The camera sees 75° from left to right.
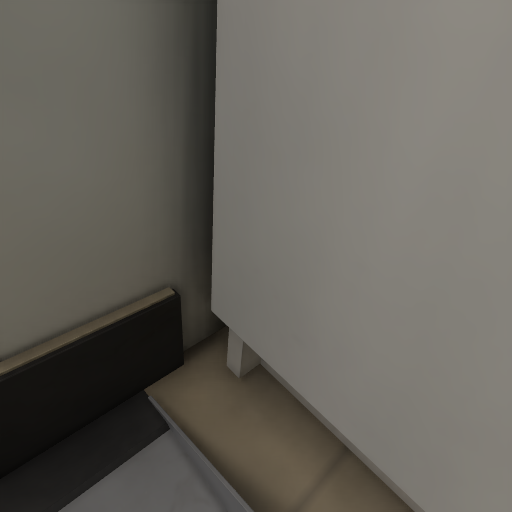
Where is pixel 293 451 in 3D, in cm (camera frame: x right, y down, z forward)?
(2.8, 14.4, 24.3)

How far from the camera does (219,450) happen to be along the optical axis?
23.9cm

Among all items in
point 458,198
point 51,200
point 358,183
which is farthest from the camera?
point 51,200

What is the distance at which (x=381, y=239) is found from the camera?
0.384 feet

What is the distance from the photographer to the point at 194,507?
0.20 m

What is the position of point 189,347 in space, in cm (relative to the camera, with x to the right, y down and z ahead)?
(-6.2, 8.5, 30.7)

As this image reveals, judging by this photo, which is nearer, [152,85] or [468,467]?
[468,467]

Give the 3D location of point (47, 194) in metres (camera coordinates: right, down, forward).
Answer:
(-0.101, -0.030, 0.161)

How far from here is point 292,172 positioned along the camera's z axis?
137mm

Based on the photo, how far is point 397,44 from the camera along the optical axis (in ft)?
0.30

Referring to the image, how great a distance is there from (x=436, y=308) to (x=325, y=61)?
0.09 metres

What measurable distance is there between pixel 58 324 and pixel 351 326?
171mm

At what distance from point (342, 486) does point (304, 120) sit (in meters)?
0.24

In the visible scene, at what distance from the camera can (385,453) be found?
15.3cm

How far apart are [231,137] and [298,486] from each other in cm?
22.7

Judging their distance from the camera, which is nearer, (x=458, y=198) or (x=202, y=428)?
(x=458, y=198)

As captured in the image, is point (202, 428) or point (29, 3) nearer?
point (29, 3)

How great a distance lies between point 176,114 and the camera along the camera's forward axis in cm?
18.7

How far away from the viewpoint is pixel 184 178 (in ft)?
0.69

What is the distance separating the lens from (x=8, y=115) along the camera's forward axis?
0.447 ft

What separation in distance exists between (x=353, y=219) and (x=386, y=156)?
0.03 metres

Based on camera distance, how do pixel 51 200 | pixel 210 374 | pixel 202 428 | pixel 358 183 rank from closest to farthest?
pixel 358 183, pixel 51 200, pixel 202 428, pixel 210 374

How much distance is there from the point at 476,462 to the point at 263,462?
15.5cm
